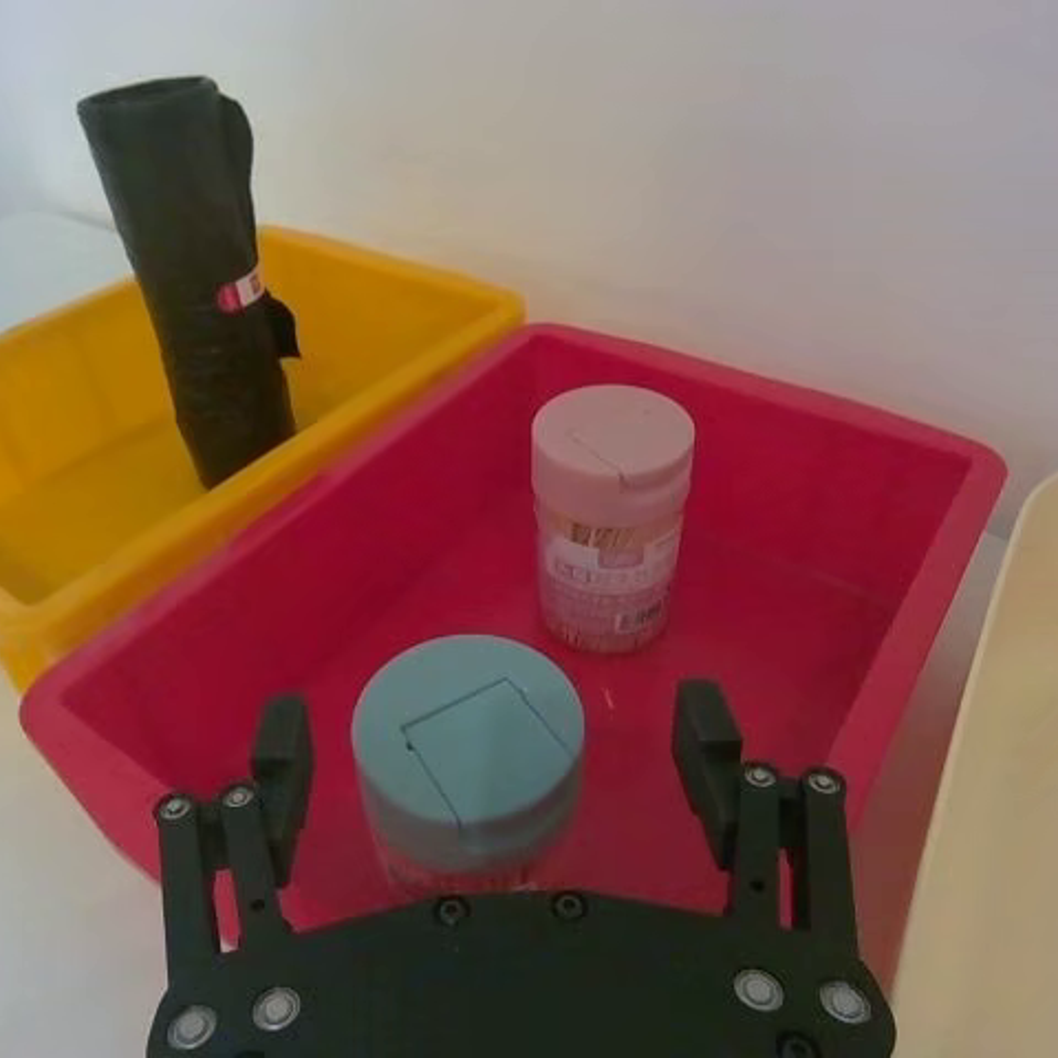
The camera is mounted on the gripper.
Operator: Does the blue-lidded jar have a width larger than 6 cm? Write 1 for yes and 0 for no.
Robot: 0
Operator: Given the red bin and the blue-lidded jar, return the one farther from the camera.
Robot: the red bin
